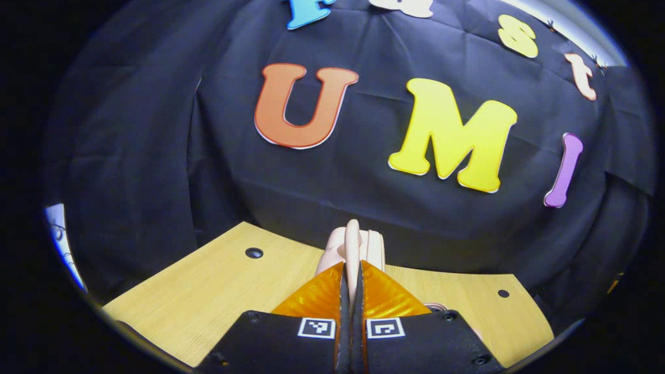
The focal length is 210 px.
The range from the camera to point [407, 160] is 19.4 in.
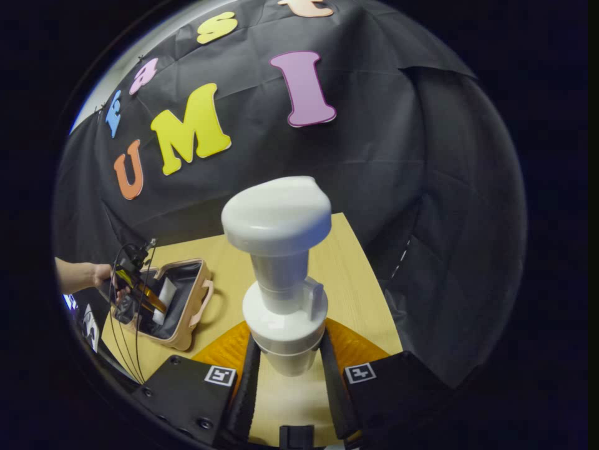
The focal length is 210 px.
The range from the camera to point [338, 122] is 25.7 in.
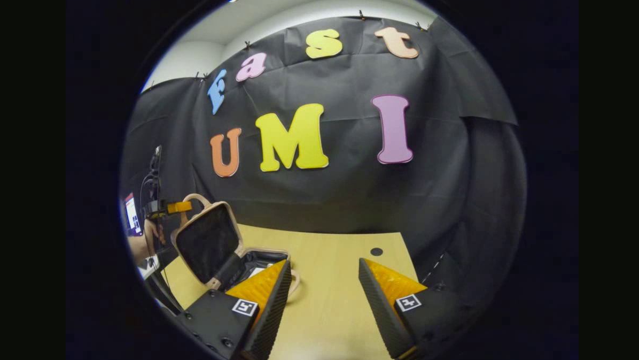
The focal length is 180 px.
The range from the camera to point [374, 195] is 30.5 in.
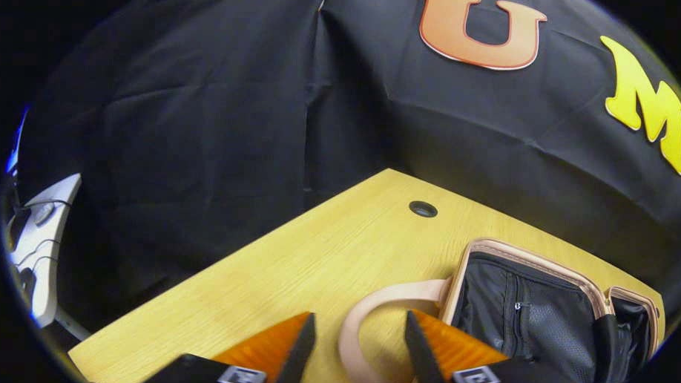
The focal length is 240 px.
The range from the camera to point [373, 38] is 16.8 in.
